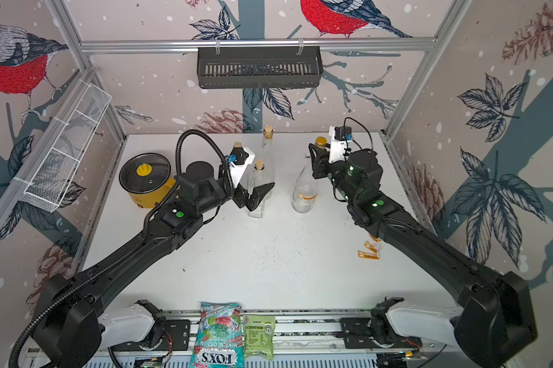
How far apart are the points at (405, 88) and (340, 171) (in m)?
0.662
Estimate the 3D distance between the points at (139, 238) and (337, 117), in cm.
98.6
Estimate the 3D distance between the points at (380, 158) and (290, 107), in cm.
42.9
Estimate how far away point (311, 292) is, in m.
0.818
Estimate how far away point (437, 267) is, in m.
0.471
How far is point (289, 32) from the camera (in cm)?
94.7
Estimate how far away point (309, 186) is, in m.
0.950
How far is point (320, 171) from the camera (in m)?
0.708
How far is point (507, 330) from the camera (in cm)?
42.2
